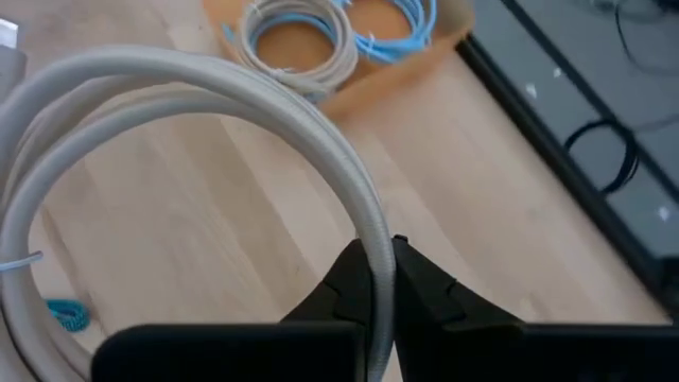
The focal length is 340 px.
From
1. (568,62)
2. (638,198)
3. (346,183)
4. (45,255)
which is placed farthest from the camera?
(568,62)

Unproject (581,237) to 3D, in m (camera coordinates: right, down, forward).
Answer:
(0.274, 0.050, 0.386)

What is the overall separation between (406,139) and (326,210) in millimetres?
126

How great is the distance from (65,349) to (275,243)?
0.254 m

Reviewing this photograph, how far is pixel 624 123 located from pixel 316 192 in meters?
1.723

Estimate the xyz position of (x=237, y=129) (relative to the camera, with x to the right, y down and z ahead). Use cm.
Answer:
(-11.4, -6.9, 37.7)

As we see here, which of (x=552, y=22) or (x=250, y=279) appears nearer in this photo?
(x=250, y=279)

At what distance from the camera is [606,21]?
5.403 feet

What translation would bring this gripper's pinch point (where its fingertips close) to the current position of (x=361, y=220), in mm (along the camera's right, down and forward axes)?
(-6, -12, -29)

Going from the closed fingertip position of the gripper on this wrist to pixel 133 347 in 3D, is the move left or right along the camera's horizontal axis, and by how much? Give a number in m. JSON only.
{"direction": "left", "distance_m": 0.032}

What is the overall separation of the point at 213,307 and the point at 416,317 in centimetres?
30.2

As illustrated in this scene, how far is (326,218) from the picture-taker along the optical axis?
1.185 ft

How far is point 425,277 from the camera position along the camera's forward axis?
7.6 cm

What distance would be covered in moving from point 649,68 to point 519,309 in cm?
189.8

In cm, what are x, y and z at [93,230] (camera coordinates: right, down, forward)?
(-24.1, 3.7, 33.1)

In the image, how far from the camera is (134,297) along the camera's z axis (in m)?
0.319

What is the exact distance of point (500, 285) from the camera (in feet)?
1.184

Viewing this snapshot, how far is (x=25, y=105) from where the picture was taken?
3.05 inches

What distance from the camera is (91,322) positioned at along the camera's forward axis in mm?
309

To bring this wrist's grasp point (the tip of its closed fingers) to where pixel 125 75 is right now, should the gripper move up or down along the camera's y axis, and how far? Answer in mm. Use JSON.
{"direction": "up", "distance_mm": 45}

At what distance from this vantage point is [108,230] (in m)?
0.333

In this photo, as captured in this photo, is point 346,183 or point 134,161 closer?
point 346,183

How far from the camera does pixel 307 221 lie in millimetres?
358

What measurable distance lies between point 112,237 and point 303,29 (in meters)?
0.314

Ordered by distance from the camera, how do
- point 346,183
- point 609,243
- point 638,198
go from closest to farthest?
point 346,183 → point 609,243 → point 638,198

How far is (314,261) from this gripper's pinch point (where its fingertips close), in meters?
0.246

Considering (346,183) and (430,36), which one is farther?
(430,36)
